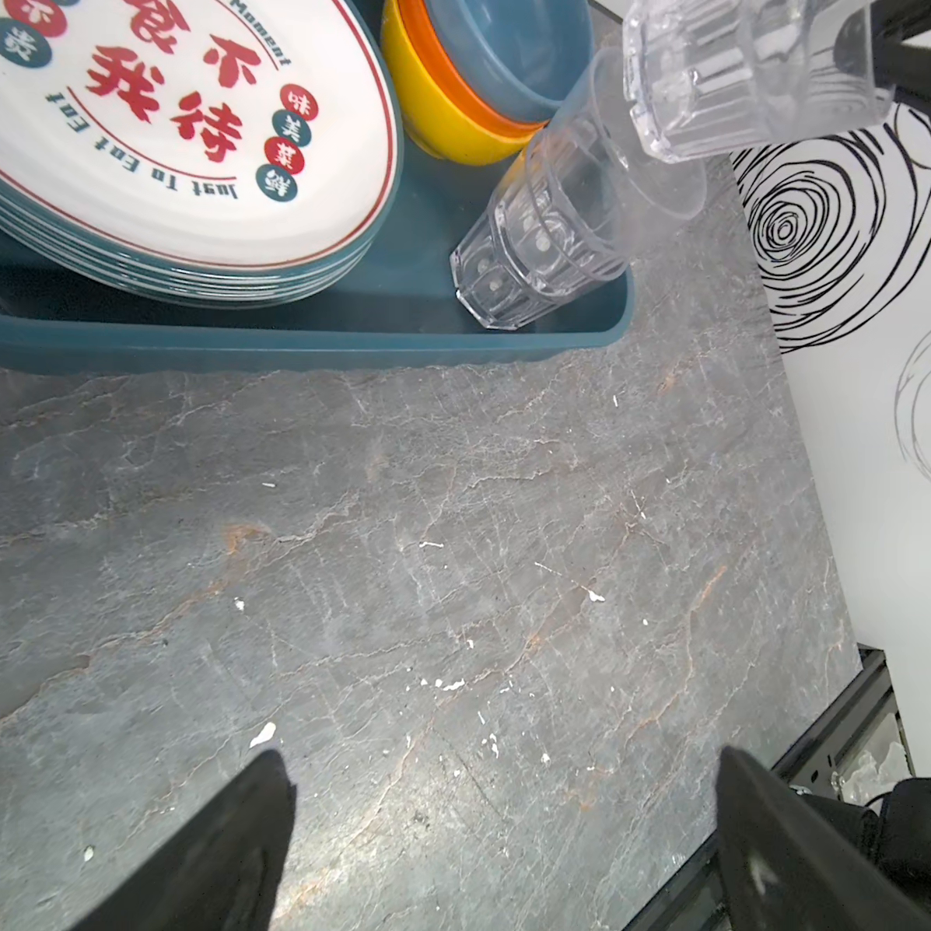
Question: Compute the lateral displacement of the orange bowl @ [430, 50] from the center of the fingertips.
Answer: The lateral offset of the orange bowl @ [430, 50] from the gripper fingertips is 3.5 centimeters left.

Question: Along the gripper's pointing direction, how far is the fingertip plane from the blue bowl @ [519, 47]?
Answer: The approach depth from the fingertips to the blue bowl @ [519, 47] is about 33.7 centimeters.

Question: Determine whether the dark teal plastic bin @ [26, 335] is positioned to the right of the gripper in the frame.
Answer: No

Question: Up-down offset from the TCP line to the orange bowl @ [430, 50], per the wrist camera?
Answer: In gripper coordinates, the vertical delta from the gripper's pointing axis to the orange bowl @ [430, 50] is 15.2 centimeters up.

Question: Vertical offset of the blue bowl @ [519, 47] w.r.t. gripper axis, tool frame.
Answer: In the wrist view, the vertical jog that puts the tool tip in line with the blue bowl @ [519, 47] is 16.5 centimeters up.

Question: Where is the blue bowl @ [519, 47] left-right relative to the gripper fingers, and how far?
Answer: The side-to-side move that centers the gripper on the blue bowl @ [519, 47] is 1.4 centimeters right.

